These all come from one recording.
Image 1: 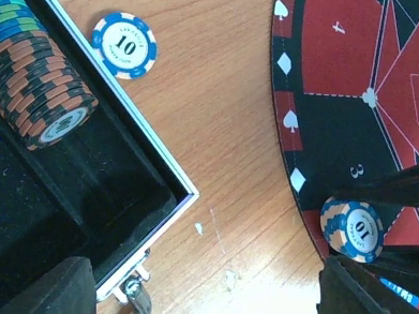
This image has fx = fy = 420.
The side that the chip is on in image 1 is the left.
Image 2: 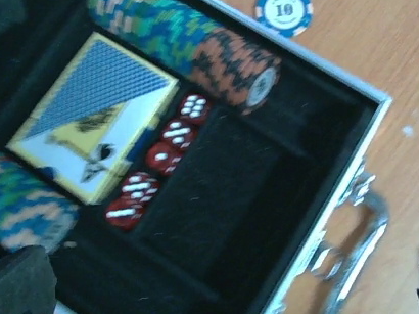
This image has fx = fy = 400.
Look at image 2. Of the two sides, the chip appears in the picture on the right.
